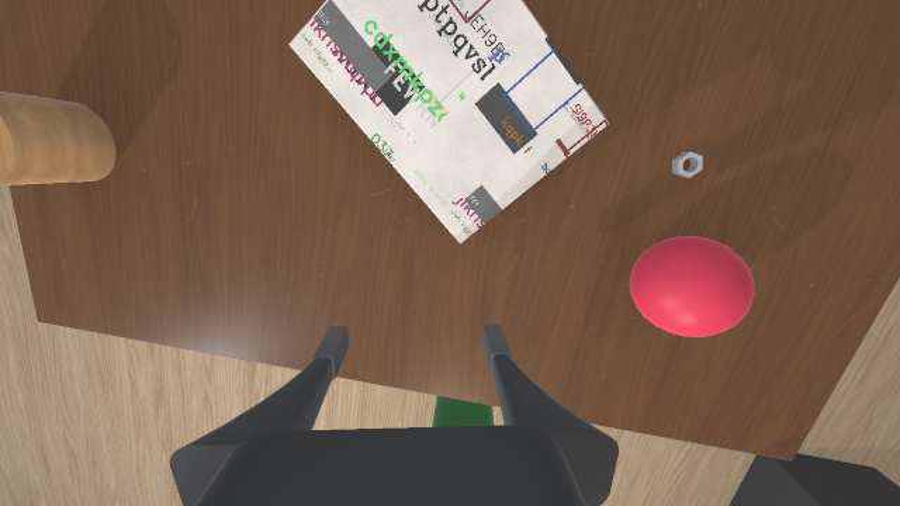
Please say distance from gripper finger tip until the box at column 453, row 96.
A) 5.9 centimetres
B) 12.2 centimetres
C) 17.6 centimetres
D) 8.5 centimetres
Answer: B
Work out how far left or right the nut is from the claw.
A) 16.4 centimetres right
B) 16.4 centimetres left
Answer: A
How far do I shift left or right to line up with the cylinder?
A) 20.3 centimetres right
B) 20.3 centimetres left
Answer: B
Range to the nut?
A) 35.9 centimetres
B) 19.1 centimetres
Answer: B
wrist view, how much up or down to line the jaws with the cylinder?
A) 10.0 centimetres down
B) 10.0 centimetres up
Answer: B
